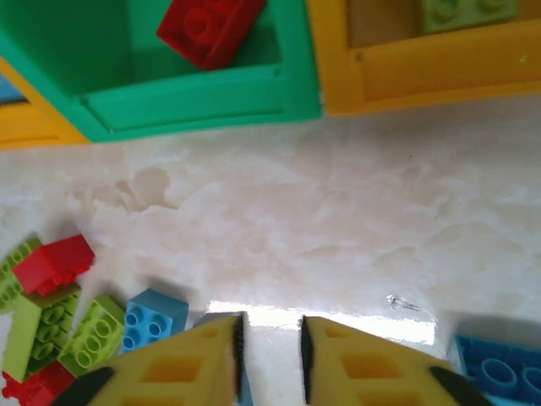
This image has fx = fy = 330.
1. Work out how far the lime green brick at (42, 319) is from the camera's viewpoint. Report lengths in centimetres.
approximately 21.6 centimetres
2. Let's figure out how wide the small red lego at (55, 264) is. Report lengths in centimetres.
approximately 2.7 centimetres
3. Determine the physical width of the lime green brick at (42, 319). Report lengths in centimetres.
approximately 4.0 centimetres
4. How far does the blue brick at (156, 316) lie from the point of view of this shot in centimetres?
approximately 19.7 centimetres
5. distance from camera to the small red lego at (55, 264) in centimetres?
approximately 20.0 centimetres
